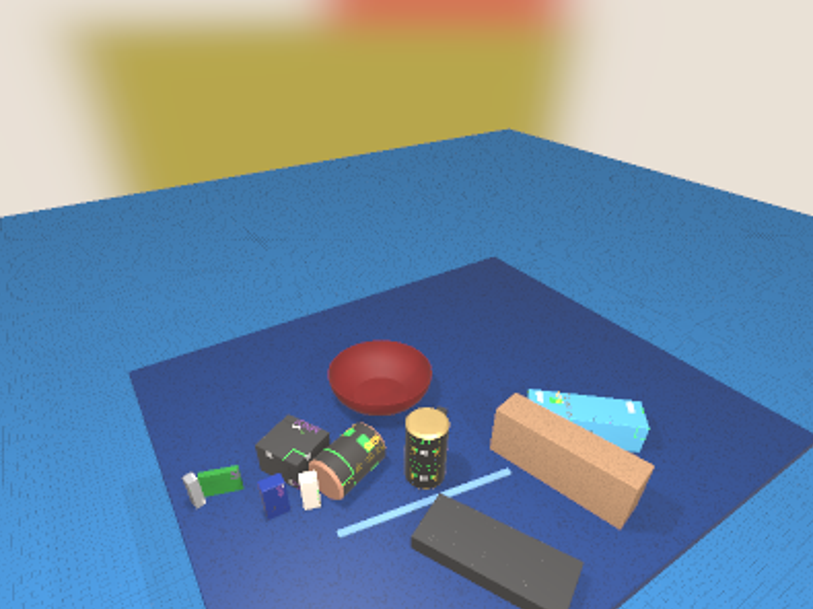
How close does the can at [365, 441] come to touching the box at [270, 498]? 44 mm
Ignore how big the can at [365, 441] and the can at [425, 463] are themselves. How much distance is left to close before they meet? 32 mm
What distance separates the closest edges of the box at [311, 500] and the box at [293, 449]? 16 mm
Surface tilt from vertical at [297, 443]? 89 degrees
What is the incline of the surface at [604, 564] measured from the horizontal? 0 degrees
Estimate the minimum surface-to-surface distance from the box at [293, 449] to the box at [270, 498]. 25 mm
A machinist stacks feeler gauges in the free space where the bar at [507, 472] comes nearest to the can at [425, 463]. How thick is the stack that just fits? 12 mm
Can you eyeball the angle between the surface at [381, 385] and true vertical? 88 degrees
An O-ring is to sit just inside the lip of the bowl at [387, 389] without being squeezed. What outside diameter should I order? 190 mm
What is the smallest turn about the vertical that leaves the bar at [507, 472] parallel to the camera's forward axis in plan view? 65 degrees
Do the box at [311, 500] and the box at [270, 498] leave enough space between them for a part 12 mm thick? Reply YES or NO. YES
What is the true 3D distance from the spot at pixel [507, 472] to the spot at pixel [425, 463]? 156 mm
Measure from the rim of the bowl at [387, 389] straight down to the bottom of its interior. 60 mm
